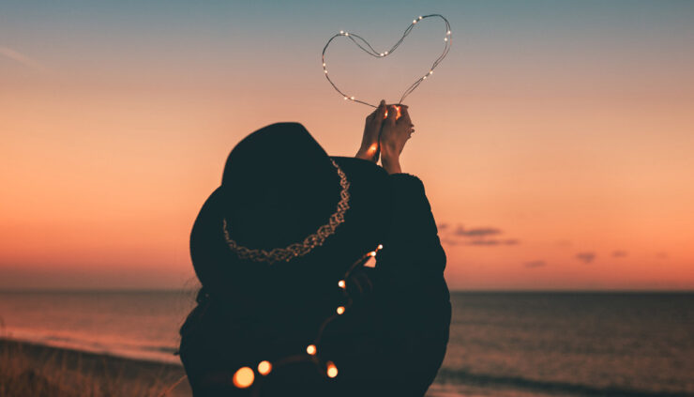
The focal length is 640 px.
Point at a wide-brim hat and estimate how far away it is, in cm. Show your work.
Position in the image: (286, 217)
Opposite edges: (194, 264), (384, 170)
Apparent size = sqrt((384 - 194)^2 + (264 - 170)^2) = 212 px
Physical size: about 36.0 cm
Distance = focal length * physical size / apparent size = 640 * 36.0 / 212 = 108.7 cm
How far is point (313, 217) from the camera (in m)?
1.08
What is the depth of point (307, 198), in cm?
108.5
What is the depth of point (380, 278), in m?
1.13
